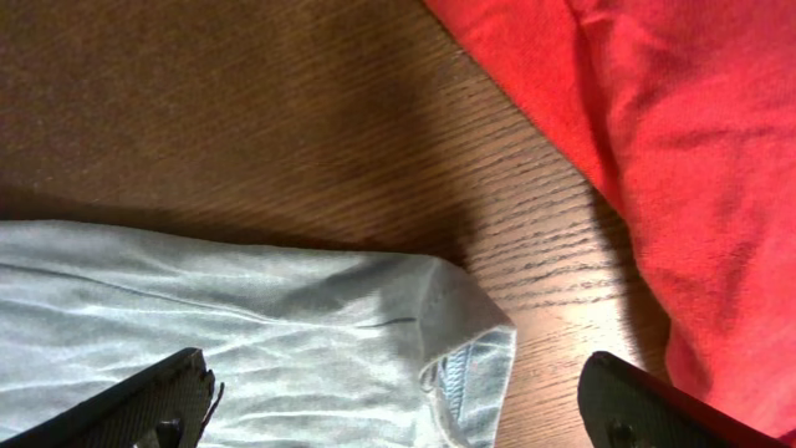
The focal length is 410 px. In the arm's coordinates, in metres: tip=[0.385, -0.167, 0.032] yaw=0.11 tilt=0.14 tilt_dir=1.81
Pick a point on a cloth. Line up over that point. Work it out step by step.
Cloth: pixel (355, 341)
Spot straight below the gripper: (396, 295)
Error right in the picture ≈ -0.014 m
Error up in the picture ≈ -0.019 m
Picture right, in the arm's axes = (cos(yaw), sin(yaw)) = (cos(0.11), sin(0.11)) = (0.994, 0.110)
Picture up, in the arm's axes = (-sin(yaw), cos(yaw)) = (-0.110, 0.994)
Move = error right * picture right + error up * picture up = -0.014 * (0.994, 0.110) + (-0.019) * (-0.110, 0.994) = (-0.012, -0.020) m
New position = tip + move = (0.385, -0.167) + (-0.012, -0.020) = (0.373, -0.187) m
Length of the move = sqrt((-0.012)^2 + (-0.020)^2) = 0.023 m
Lined up already (within 0.02 m)? 0.023 >= 0.02, so no
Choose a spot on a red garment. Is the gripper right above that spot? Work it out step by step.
Red garment: pixel (651, 82)
Spot straight below the gripper: (396, 295)
Error right in the picture ≈ 0.061 m
Error up in the picture ≈ 0.066 m
Picture right, in the arm's axes = (cos(yaw), sin(yaw)) = (cos(0.11), sin(0.11)) = (0.994, 0.110)
Picture up, in the arm's axes = (-sin(yaw), cos(yaw)) = (-0.110, 0.994)
Move = error right * picture right + error up * picture up = 0.061 * (0.994, 0.110) + 0.066 * (-0.110, 0.994) = (0.053, 0.072) m
New position = tip + move = (0.385, -0.167) + (0.053, 0.072) = (0.438, -0.095) m
Length of the move = sqrt(0.053^2 + 0.072^2) = 0.089 m
Lined up (within 0.02 m)? 0.089 >= 0.02, so no
